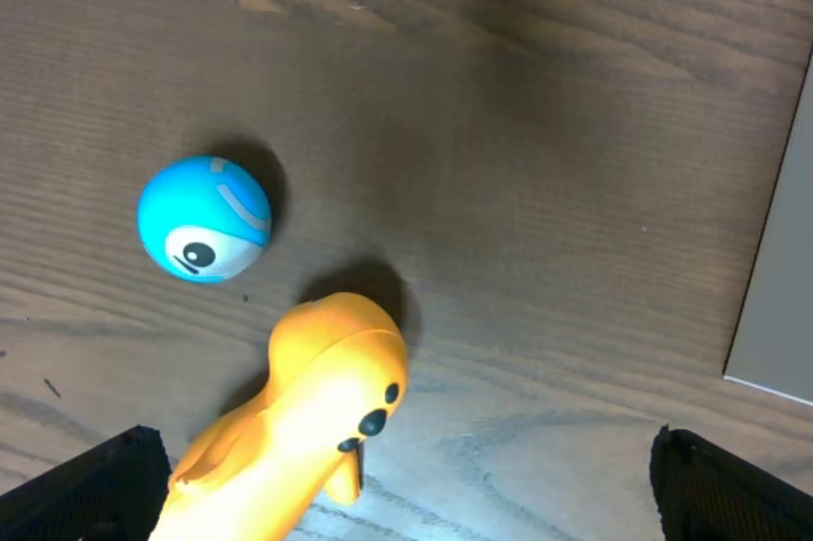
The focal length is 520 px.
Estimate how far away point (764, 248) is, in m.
0.265
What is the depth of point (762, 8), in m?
0.273
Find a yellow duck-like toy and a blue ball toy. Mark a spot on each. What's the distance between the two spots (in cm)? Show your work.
Yellow duck-like toy: at (277, 454), depth: about 21.0 cm
Blue ball toy: at (202, 209), depth: about 21.9 cm
Difference across the image: about 10.6 cm
Depth difference = 21.9 - 21.0 = 0.9 cm
Distance = sqrt(difference across the image^2 + depth difference^2) = sqrt(10.6^2 + 0.9^2) = 10.6 cm
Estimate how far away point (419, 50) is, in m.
0.276
